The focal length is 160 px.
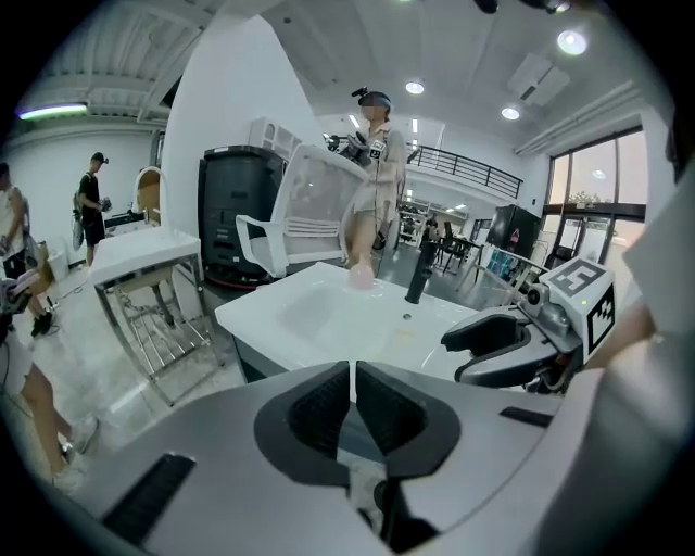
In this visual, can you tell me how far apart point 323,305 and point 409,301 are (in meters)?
0.25

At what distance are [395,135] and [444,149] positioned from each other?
5786 millimetres

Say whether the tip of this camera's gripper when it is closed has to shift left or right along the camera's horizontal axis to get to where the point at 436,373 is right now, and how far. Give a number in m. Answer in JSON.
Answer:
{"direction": "right", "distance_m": 0.139}

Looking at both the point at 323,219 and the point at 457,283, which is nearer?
the point at 323,219

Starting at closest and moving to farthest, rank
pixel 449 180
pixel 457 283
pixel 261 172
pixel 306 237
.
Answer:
pixel 306 237 → pixel 261 172 → pixel 457 283 → pixel 449 180

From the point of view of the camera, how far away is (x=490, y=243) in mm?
1507

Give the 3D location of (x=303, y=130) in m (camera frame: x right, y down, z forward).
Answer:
(-0.888, -2.841, 2.422)

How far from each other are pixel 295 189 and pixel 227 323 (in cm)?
55.1

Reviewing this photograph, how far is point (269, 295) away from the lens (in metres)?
0.35

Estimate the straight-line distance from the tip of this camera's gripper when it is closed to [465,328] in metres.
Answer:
0.15

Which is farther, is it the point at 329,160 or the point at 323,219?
the point at 323,219

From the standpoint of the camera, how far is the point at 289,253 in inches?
26.83

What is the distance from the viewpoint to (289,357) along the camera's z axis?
0.22 m

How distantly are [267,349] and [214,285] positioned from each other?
1.25m

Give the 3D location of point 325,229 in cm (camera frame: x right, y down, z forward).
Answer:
(-13.2, -26.5, 84.0)

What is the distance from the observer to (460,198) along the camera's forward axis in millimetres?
4436

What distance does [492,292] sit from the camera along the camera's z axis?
7.956ft

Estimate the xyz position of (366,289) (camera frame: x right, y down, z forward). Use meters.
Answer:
(0.049, 0.029, 0.488)

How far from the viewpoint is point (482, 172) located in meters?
3.91

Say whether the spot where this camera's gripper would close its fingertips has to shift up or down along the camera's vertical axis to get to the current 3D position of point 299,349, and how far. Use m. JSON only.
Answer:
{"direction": "down", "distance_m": 0.054}

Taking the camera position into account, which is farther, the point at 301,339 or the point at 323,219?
the point at 323,219

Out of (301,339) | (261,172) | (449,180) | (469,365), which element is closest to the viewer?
(469,365)

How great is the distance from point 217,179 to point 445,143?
6556mm

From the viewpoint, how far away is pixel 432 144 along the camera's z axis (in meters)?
4.35

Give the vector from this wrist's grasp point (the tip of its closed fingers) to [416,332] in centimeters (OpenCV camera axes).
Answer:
(14.1, 6.6, 23.4)

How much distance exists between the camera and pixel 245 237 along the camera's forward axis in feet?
2.50

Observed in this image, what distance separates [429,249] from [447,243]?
10.108 feet
